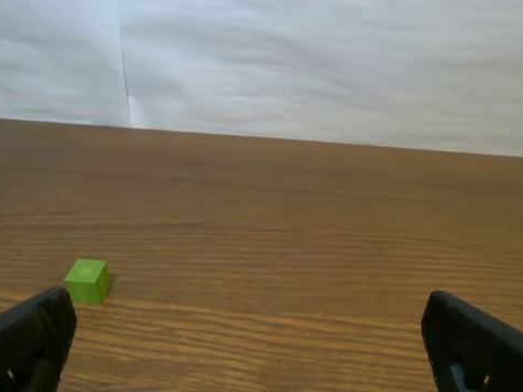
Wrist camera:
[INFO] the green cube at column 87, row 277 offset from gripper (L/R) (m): 0.140 to the left
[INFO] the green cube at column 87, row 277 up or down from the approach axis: down
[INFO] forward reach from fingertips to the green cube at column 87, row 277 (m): 0.161
